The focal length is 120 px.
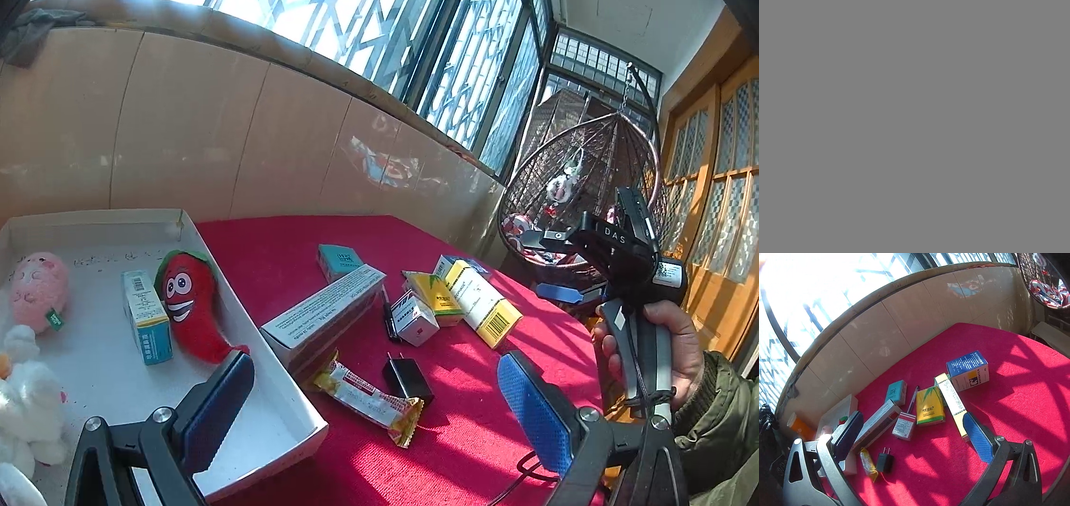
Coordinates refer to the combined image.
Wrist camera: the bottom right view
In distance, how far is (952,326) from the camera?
1.571 ft

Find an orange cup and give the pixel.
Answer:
[799, 425]

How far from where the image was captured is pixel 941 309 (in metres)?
0.459

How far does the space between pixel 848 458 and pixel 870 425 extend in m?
0.115

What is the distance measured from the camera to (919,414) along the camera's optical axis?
0.224 m

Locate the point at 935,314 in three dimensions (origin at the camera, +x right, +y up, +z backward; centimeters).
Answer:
(9.8, 28.5, -46.2)

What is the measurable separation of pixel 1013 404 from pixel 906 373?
32.4 centimetres

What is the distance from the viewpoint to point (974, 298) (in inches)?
19.10

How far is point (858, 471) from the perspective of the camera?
0.212 meters

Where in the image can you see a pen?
(913, 399)

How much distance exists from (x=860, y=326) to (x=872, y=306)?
0.295ft

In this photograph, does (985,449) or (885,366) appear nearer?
(985,449)

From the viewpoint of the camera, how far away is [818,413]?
446 mm

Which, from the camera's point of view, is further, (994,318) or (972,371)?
(994,318)

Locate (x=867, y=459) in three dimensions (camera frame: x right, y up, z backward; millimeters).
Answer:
(-100, -176, -210)

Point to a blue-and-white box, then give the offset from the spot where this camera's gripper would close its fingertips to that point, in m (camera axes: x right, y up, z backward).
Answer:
[968,370], offset (0.104, 0.056, -0.077)

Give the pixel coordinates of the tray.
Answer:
(847, 403)

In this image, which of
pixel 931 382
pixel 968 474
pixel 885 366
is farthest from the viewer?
pixel 885 366

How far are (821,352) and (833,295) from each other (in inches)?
14.22

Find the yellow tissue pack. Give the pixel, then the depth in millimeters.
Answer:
(930, 406), 220 millimeters

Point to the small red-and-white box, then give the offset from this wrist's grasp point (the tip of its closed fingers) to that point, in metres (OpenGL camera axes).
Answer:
[904,424], offset (-0.017, -0.047, -0.090)

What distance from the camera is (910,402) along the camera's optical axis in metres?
0.289

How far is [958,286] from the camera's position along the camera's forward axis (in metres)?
0.428
